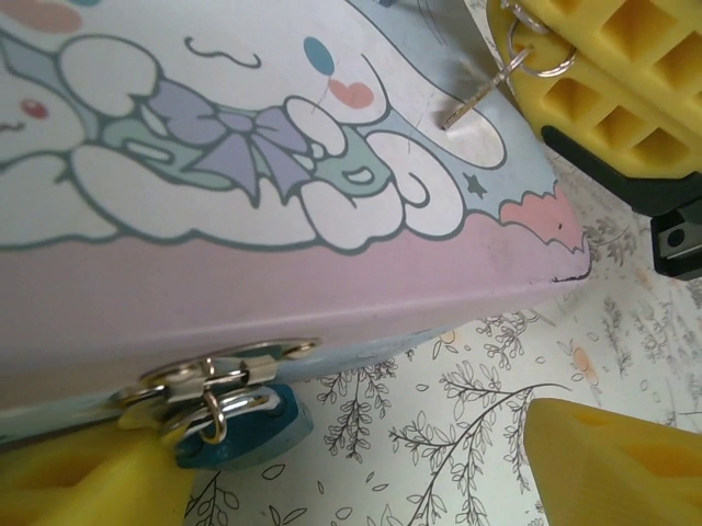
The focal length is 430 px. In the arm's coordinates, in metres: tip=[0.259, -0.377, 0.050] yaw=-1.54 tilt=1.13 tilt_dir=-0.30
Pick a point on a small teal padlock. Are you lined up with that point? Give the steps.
Small teal padlock: pixel (259, 435)
Where the gripper would land if lowered vertically: (295, 444)
Gap right in the image ≈ -0.020 m
Gap up in the image ≈ -0.003 m
Image right, in the arm's axes = (cos(yaw), sin(yaw)) = (cos(-1.54), sin(-1.54)) = (0.031, -1.000)
Image up, in the arm's axes = (-sin(yaw), cos(yaw)) = (1.000, 0.031)
Move = gap right × image right + gap up × image up = -0.020 × (0.031, -1.000) + (-0.003) × (1.000, 0.031) = (-0.004, 0.020) m
Goal = tip + move = (0.259, -0.377) + (-0.004, 0.020) = (0.255, -0.357) m
Length of the move = √((-0.004)² + 0.020²) = 0.02040 m
Lined up (within 0.02 m)? 0.02040 ≥ 0.02, so no
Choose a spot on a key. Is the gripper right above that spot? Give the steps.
Key: pixel (520, 57)
Where the gripper would land if lowered vertically: (295, 444)
Gap right in the image ≈ 0.008 m
Gap up in the image ≈ 0.070 m
Image right, in the arm's axes = (cos(yaw), sin(yaw)) = (cos(-1.54), sin(-1.54)) = (0.031, -1.000)
Image up, in the arm's axes = (-sin(yaw), cos(yaw)) = (1.000, 0.031)
Move = gap right × image right + gap up × image up = 0.008 × (0.031, -1.000) + 0.070 × (1.000, 0.031) = (0.070, -0.006) m
Goal = tip + move = (0.259, -0.377) + (0.070, -0.006) = (0.329, -0.383) m
Length of the move = √(0.070² + (-0.006)²) = 0.070 m
Lined up (within 0.02 m)? 0.070 ≥ 0.02, so no
